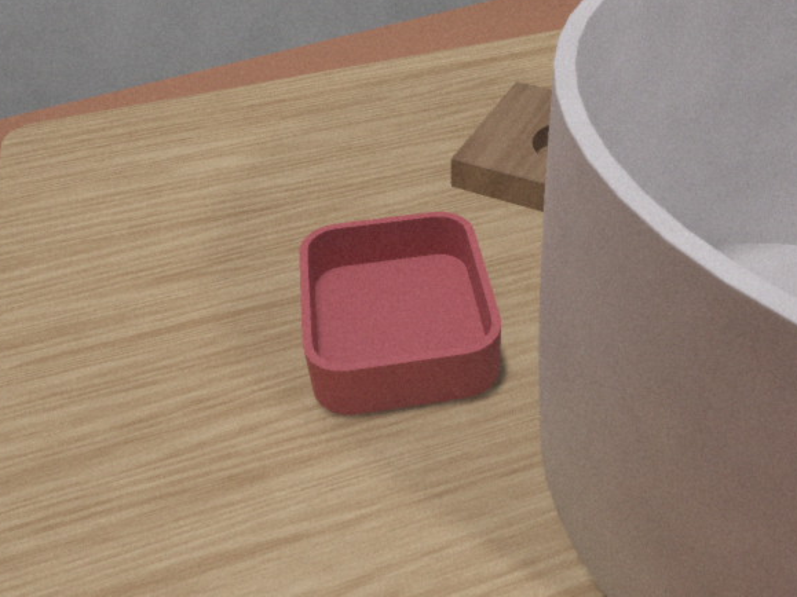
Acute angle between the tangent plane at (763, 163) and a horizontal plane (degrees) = 88°
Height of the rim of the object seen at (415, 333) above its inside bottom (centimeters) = 1.8 centimetres
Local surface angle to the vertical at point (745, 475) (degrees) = 1°
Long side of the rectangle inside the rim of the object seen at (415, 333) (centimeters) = 6.2 centimetres
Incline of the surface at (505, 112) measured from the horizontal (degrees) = 0°
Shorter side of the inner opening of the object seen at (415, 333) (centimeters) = 5.5 centimetres
